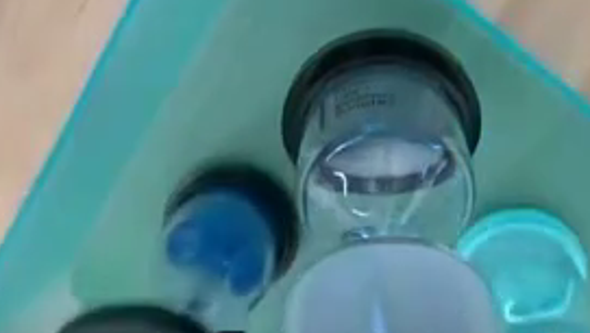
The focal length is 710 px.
Can you see whether the surface at column 447, row 55 or the surface at column 560, row 22 is farther from the camera?
=> The surface at column 560, row 22
Estimate the camera's range to the surface at column 584, row 312.
=> About 233 mm
does the camera sit more than 100 mm from the surface at column 170, row 220
Reply YES or NO.
=> YES
At what distance from the camera does the surface at column 225, row 5 appear?
=> About 220 mm
Which of these is closer to the viewer: the surface at column 423, row 270 or the surface at column 340, row 199?
=> The surface at column 423, row 270
Measure the surface at column 340, row 199 to the surface at column 225, row 5, straight line.
=> About 107 mm
